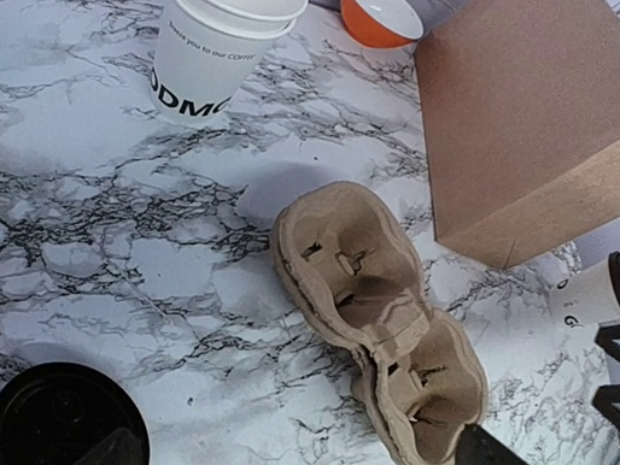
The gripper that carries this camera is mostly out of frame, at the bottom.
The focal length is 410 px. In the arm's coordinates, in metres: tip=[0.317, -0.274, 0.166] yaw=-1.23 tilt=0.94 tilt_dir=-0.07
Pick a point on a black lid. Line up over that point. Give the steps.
Black lid: pixel (59, 407)
Going straight down, the gripper lands at: (171, 422)
Offset right in the image ≈ -0.068 m
Offset up in the image ≈ 0.003 m
Image right, in the arm's axes = (cos(yaw), sin(yaw)) = (cos(-1.23), sin(-1.23)) = (0.334, -0.942)
Image up, in the arm's axes = (-sin(yaw), cos(yaw)) = (0.942, 0.334)
Move = offset right · image right + offset up · image up = -0.068 · (0.334, -0.942) + 0.003 · (0.942, 0.334) = (-0.020, 0.065) m
Goal = tip + move = (0.317, -0.274) + (-0.020, 0.065) = (0.297, -0.209) m
Distance to move = √((-0.020)² + 0.065²) = 0.068 m
Lined up to begin with (within 0.02 m)? 0.068 ≥ 0.02, so no
